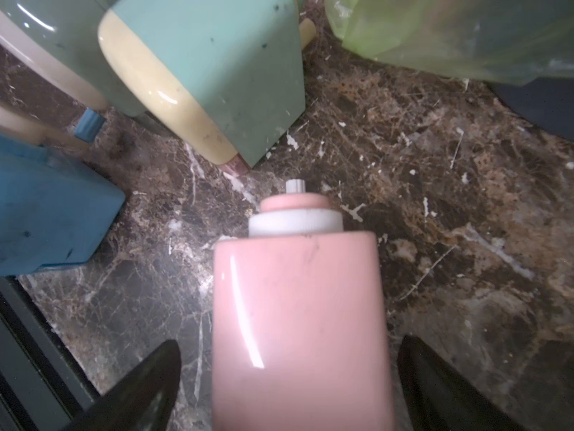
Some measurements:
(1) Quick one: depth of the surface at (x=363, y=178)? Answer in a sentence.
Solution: By my estimate, the surface at (x=363, y=178) is 5.8 inches from the camera.
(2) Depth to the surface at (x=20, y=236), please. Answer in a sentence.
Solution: Measured from the camera, the surface at (x=20, y=236) is 4.6 inches away.
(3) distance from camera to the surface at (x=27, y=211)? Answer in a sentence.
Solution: Measured from the camera, the surface at (x=27, y=211) is 4.6 inches away.
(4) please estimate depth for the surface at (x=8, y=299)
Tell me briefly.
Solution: The camera depth at the surface at (x=8, y=299) is 6.7 inches.
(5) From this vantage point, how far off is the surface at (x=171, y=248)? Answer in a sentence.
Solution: The surface at (x=171, y=248) has a depth from the camera of 6.3 inches.
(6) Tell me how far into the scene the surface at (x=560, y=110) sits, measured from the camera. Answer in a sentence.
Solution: The camera is separated from the surface at (x=560, y=110) by 5.0 inches.
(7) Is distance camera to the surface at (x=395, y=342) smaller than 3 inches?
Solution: No
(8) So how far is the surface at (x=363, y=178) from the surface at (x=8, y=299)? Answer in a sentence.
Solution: The actual distance between the surface at (x=363, y=178) and the surface at (x=8, y=299) is close to 9.9 inches.
